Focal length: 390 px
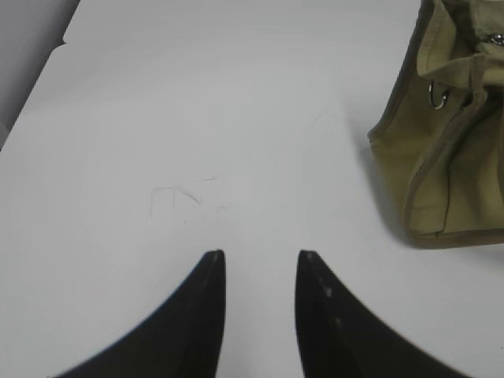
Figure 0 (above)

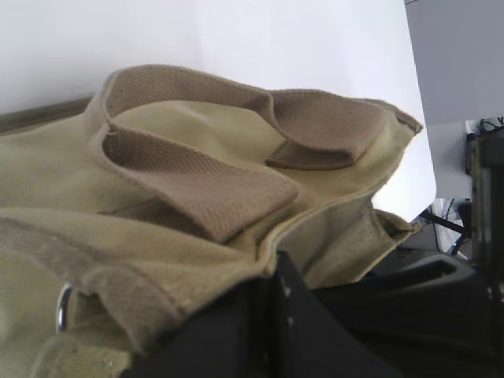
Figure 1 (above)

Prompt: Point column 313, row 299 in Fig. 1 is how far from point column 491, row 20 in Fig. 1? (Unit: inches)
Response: Point column 491, row 20 in Fig. 1 and point column 313, row 299 in Fig. 1 are 35.5 inches apart.

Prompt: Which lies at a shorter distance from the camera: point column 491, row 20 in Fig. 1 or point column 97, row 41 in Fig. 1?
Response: Of point column 491, row 20 in Fig. 1 and point column 97, row 41 in Fig. 1, the lower depth value goes to point column 97, row 41 in Fig. 1.

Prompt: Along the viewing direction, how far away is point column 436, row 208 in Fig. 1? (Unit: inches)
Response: In camera coordinates, point column 436, row 208 in Fig. 1 has a depth of 54.7 inches.

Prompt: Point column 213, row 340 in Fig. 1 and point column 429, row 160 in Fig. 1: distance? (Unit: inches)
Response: Straight-line distance, point column 213, row 340 in Fig. 1 to point column 429, row 160 in Fig. 1: 26.5 inches.

